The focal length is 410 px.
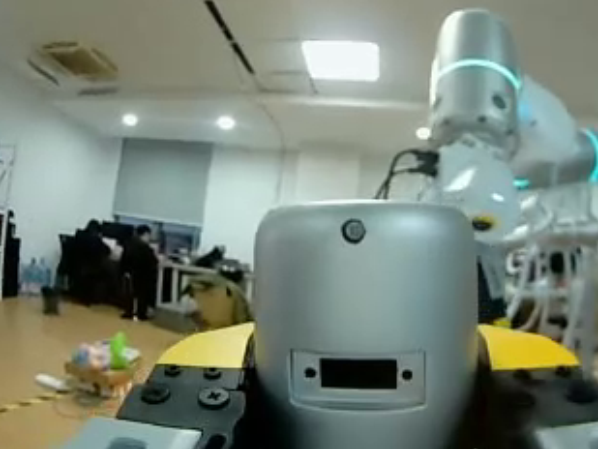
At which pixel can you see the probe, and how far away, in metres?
(360, 275), 0.076 metres

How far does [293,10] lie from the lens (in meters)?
2.55

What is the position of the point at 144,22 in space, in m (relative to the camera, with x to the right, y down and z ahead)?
(-1.298, -1.514, 2.810)

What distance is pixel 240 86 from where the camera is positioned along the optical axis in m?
3.93

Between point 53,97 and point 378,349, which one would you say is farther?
point 53,97

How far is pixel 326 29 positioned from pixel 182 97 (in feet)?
6.68

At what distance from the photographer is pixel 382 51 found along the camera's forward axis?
296.8 cm

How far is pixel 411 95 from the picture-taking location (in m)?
3.68

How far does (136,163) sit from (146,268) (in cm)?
151.1

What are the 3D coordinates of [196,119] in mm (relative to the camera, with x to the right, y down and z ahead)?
(-1262, -1215, 4724)

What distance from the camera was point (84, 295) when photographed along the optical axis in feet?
15.91

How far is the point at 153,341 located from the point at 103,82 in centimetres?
276.8

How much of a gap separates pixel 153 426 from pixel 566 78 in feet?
12.32

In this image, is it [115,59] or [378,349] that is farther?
[115,59]

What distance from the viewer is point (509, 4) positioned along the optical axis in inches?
81.76

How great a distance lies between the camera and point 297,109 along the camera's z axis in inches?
164.38

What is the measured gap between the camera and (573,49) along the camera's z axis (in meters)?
2.36

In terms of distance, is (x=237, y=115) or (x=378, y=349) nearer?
(x=378, y=349)
